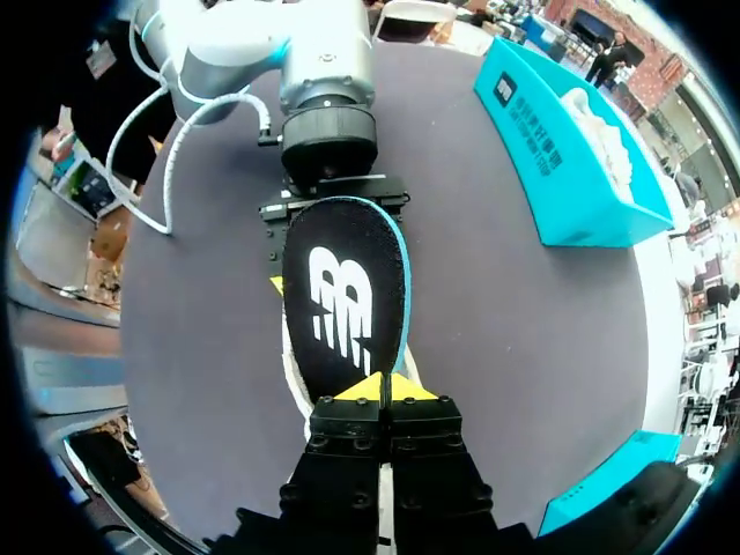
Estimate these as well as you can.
What's the as-the-crow-flies distance from the point at x=459, y=399 to the point at x=392, y=189 (cm)? No need to be exact. Just the number.

22

What's the range from the camera to the point at x=263, y=297 (cm)? No need to be exact. Just the number.

23

Estimate how far from the lens the point at x=335, y=123 is. Report lengths in cm. No need to be exact. Just the number.

14

